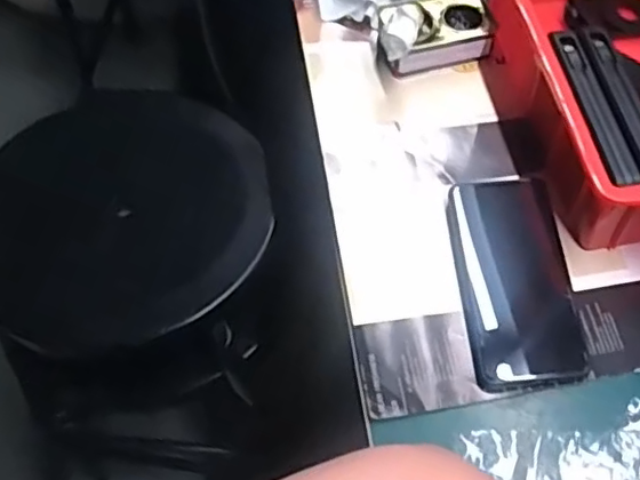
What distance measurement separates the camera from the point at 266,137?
1.015 meters

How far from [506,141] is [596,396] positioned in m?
0.222

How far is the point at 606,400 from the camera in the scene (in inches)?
17.15

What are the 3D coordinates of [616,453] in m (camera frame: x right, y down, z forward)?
(0.192, 0.139, 0.418)

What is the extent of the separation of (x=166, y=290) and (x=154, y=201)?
94 millimetres

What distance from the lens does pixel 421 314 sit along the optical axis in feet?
1.586

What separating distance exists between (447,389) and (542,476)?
0.083m

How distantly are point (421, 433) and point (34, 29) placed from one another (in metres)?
1.437

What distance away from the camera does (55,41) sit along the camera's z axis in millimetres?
1565

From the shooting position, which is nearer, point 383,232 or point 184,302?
point 383,232

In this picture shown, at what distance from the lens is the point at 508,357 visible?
1.503 feet

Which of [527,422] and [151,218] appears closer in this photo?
[527,422]

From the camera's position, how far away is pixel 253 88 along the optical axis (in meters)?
1.007

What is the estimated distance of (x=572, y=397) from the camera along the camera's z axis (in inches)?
17.35

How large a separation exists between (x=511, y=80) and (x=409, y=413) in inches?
12.13

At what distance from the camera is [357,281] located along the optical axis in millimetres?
493

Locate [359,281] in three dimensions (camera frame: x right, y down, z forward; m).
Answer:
(0.030, 0.030, 0.493)

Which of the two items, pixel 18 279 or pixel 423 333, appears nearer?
pixel 423 333

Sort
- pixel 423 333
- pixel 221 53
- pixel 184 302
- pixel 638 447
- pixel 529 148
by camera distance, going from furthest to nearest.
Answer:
1. pixel 221 53
2. pixel 184 302
3. pixel 529 148
4. pixel 423 333
5. pixel 638 447

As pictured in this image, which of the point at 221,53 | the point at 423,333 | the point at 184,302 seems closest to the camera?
the point at 423,333

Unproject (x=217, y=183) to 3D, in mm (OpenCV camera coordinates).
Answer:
(-99, -56, 727)

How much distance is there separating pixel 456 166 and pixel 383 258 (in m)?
0.108

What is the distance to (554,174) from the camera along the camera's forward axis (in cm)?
52.0
